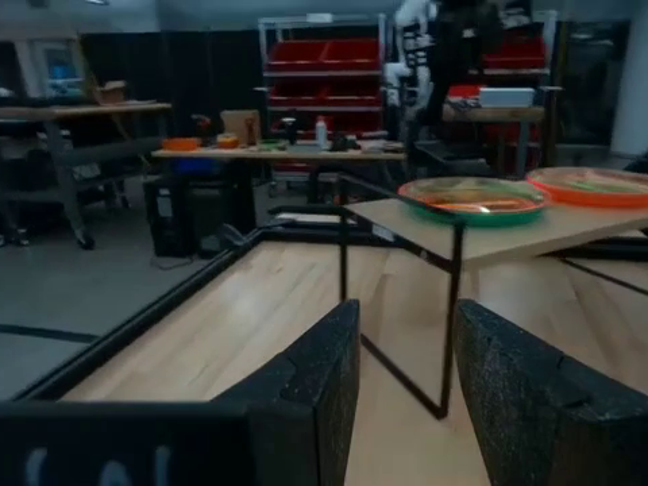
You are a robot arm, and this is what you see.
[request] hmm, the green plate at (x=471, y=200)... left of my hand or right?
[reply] Right.
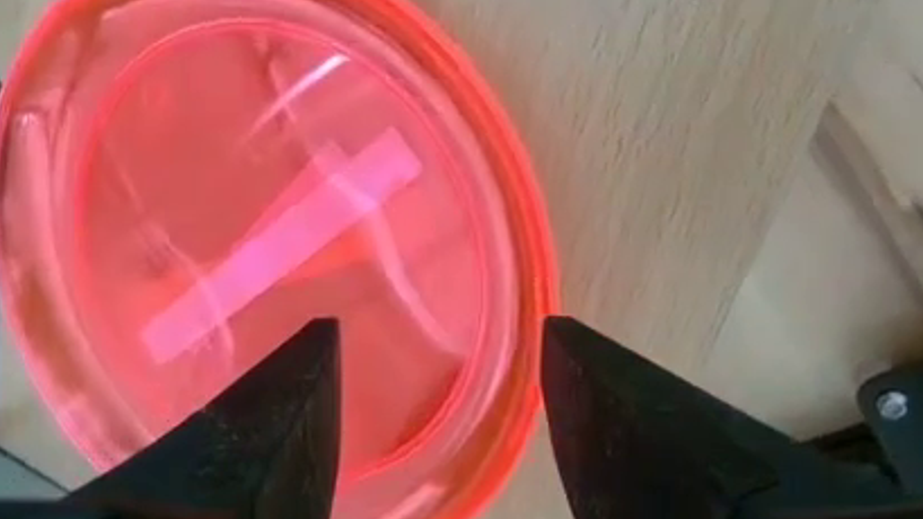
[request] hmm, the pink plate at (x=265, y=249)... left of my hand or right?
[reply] Left.
